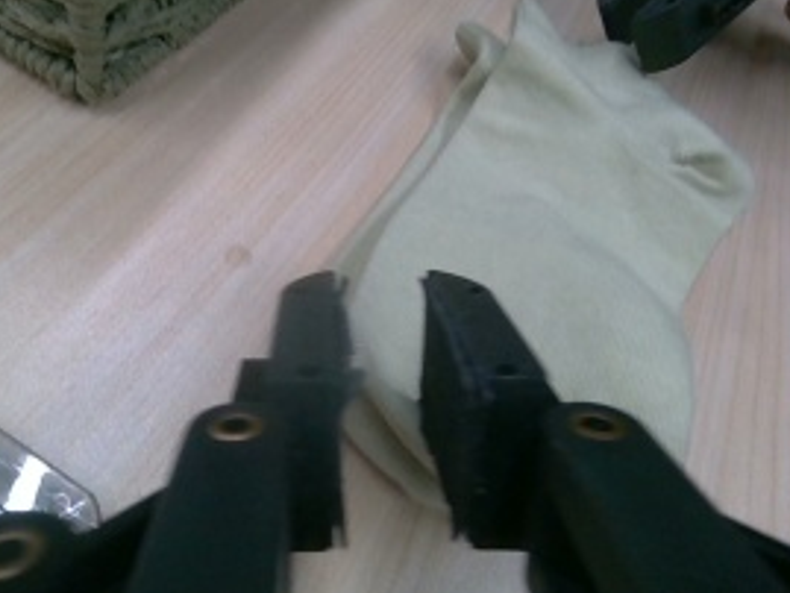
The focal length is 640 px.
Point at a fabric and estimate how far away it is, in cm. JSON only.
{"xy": [568, 195], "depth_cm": 18.2}
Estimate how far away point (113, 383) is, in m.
0.126
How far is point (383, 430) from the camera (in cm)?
12.2
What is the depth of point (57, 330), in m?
0.128
